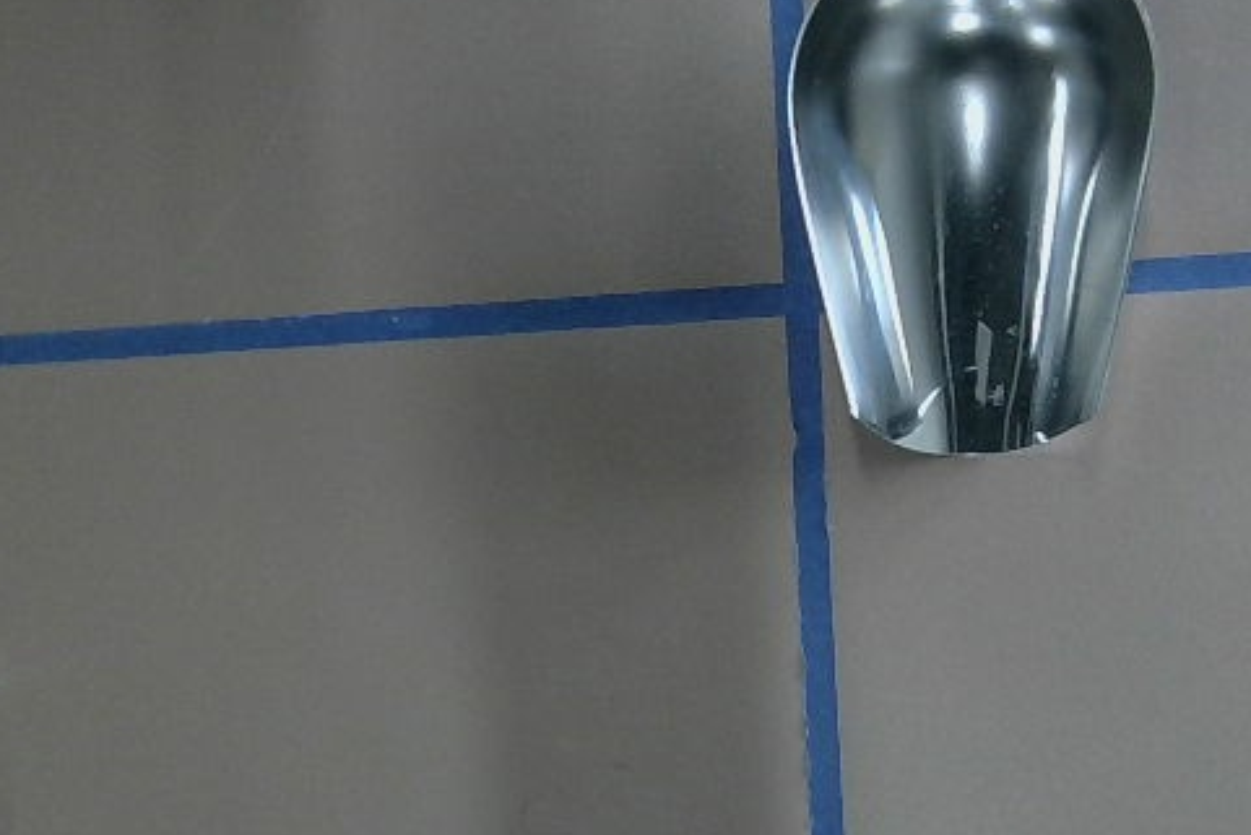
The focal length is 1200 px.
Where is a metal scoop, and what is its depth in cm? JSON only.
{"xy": [971, 214], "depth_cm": 33.1}
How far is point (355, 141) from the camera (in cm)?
37.8
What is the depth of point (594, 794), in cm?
36.5
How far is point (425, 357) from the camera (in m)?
0.374
